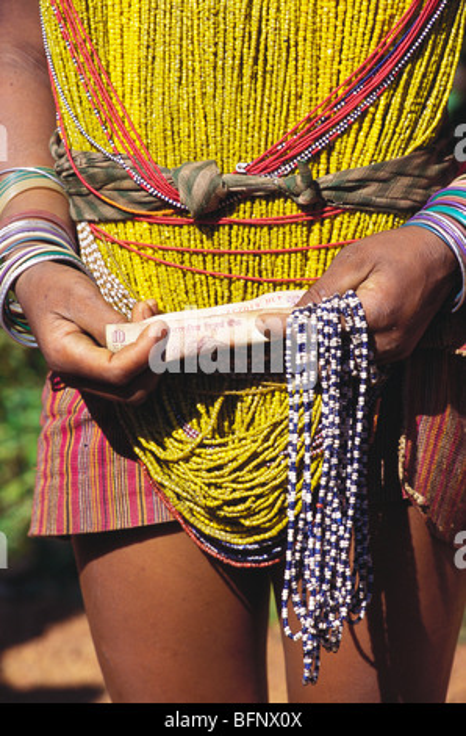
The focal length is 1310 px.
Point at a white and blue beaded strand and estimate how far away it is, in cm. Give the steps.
Position in the image: (338, 483)
Opposite edges: (316, 680), (332, 298)
Size in pixels = √((332 − 316)² + (680 − 298)²) = 382 px
True size ≈ 24.8 cm
Distance from the camera = focal length × true size / size in pixels = 1310 × 24.8 / 382 = 85.0 cm
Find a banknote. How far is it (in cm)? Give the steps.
Position in the image: (207, 326)
Opposite edges: (107, 345), (302, 295)
Size in pixels = √((302 − 107)² + (345 − 295)²) = 201 px
True size ≈ 12.9 cm
Distance from the camera = focal length × true size / size in pixels = 1310 × 12.9 / 201 = 84.1 cm
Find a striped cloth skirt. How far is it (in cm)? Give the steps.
Position in the image: (88, 470)
Opposite edges: (49, 376), (113, 530)
Size in pixels = √((113 − 49)² + (530 − 376)²) = 167 px
True size ≈ 11.9 cm
Distance from the camera = focal length × true size / size in pixels = 1310 × 11.9 / 167 = 93.3 cm
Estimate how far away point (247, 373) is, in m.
0.879
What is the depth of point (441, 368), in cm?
88.6
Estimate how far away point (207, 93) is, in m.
0.850
